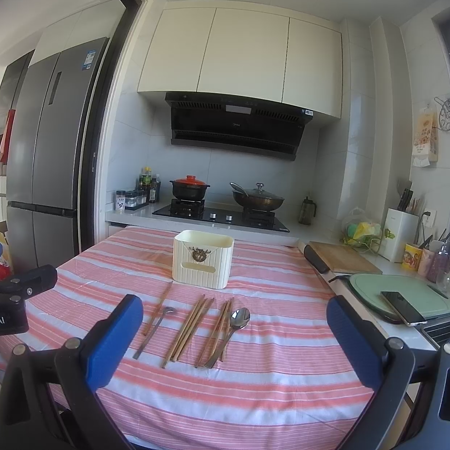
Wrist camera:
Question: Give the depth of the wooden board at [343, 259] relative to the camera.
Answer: 765 mm

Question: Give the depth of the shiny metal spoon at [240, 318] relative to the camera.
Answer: 466 mm

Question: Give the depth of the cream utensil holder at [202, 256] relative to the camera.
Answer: 587 mm

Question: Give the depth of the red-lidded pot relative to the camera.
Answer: 1269 mm

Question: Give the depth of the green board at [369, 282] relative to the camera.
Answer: 578 mm

